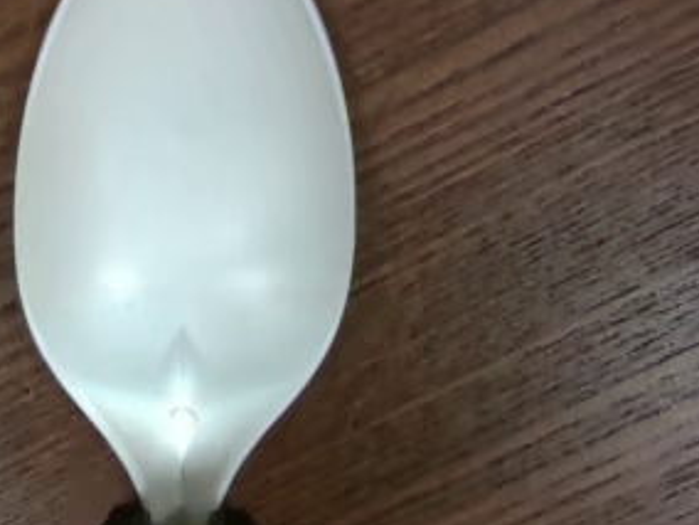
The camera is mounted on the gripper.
1. Tell me how far into the scene the surface at (15, 435) sits, measured from the camera. [inches]
Around 3.5 inches.
2. Need depth of the surface at (75, 326) from the camera. [inches]
Around 3.3 inches.
3. what is distance between the surface at (264, 43) and the surface at (15, 435)
[inches]
Around 2.1 inches.
4. Calculate the distance from the surface at (75, 326) to the surface at (468, 117). [inches]
Around 2.0 inches.
5. Find the depth of the surface at (1, 309). [inches]
Around 3.4 inches.
6. how far away is the surface at (316, 457) from the camera in this shot
[inches]
Around 3.8 inches.
7. Find the depth of the surface at (326, 156). [inches]
Around 3.5 inches.
